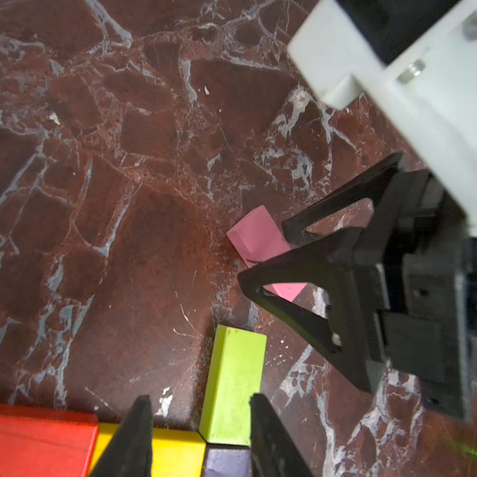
How far is the purple block located at [225, 473] in front of your fingers, counting only the gripper's forward direction? No need to be exact. Use a full sentence.
Answer:
The approach-axis offset between the TCP and the purple block located at [225, 473] is 3 cm.
how much do we translate the arm in the plane normal to the approach direction to target the yellow block located at [177, 461]
No need to be exact. Use a full sentence.
Answer:
The horizontal and vertical correction to target the yellow block located at [177, 461] is 1 cm to the left and 7 cm down.
Gripper pointing at the purple block located at [225, 473] with under 5 cm of offset from its axis? Reply YES or NO.
Answer:
NO
Looking at this photo, what's the depth of the yellow block located at [177, 461]? No need to be exact. Use a full sentence.
Answer:
From the lens, the yellow block located at [177, 461] is about 15 cm away.
